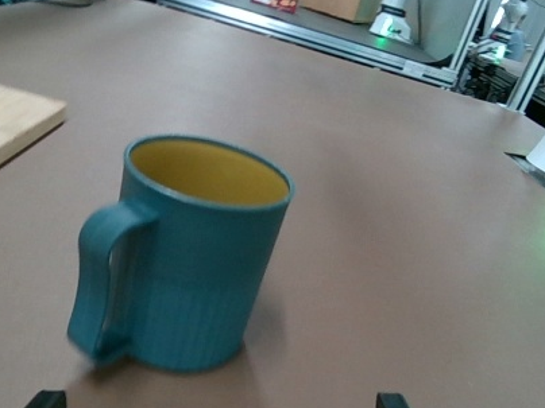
Estimate the camera's range to the cup at pixel (x=192, y=260). (Unit: cm)
22.3 centimeters from the camera.
Along the viewing direction, how far away is the spot at (x=525, y=344) in cm?
The camera is 36.8 centimeters from the spot at (x=525, y=344).
Estimate the distance between the camera and the spot at (x=378, y=82). (Unit: cm)
It's roughly 126.6 centimeters from the lens.
Can you estimate how far the spot at (x=165, y=401) is from the cup at pixel (x=192, y=260) in cm?
Roughly 6.9 centimeters.
Is the spot at (x=398, y=340) set back farther from the camera than the spot at (x=165, y=401)? Return a boolean.
true
